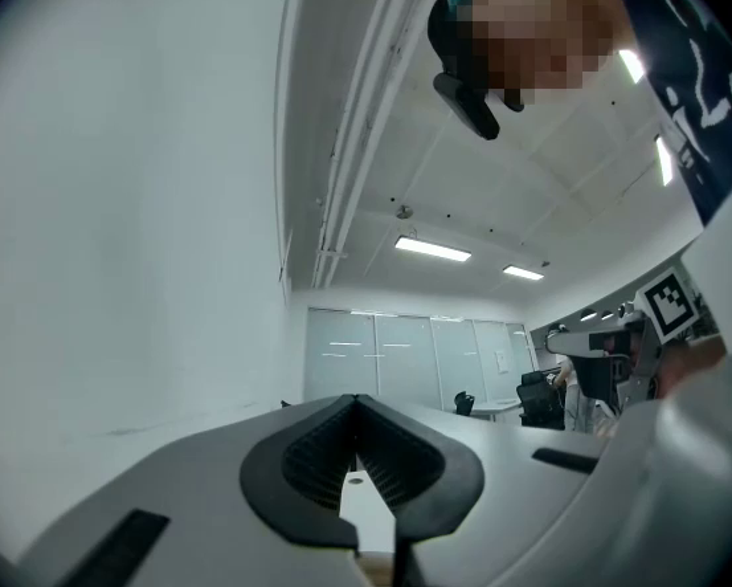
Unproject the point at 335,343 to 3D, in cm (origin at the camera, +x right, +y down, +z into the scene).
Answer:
(-45.0, 75.0, 289.0)

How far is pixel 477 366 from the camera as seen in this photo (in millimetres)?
3537

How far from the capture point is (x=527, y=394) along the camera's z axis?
2.239 m

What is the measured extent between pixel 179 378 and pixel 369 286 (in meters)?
3.277

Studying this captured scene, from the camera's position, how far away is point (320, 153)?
6.722 ft

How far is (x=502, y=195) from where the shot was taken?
2880 mm

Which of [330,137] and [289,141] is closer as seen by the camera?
[289,141]

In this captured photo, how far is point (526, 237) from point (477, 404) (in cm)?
363.3

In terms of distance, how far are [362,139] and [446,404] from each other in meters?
3.765

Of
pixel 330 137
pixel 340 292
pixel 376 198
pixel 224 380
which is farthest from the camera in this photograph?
pixel 340 292

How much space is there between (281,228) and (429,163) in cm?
227.6

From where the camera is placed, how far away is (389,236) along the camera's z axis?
3.344 metres

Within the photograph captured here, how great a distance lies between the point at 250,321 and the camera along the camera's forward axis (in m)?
0.849

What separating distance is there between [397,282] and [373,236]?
999 mm

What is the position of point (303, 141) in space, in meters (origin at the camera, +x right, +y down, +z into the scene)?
(-0.653, -1.668, 1.824)

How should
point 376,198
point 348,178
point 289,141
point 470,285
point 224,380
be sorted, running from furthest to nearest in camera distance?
point 470,285 → point 376,198 → point 348,178 → point 289,141 → point 224,380

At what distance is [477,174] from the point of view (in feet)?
8.445

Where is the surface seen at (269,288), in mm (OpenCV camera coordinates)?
(-637, -38, 1235)

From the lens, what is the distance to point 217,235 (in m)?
0.437

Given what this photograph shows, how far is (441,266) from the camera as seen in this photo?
408.0 centimetres

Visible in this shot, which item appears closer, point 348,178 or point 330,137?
point 348,178

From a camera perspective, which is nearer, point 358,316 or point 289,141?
point 289,141

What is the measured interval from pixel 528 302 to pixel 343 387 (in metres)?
5.706
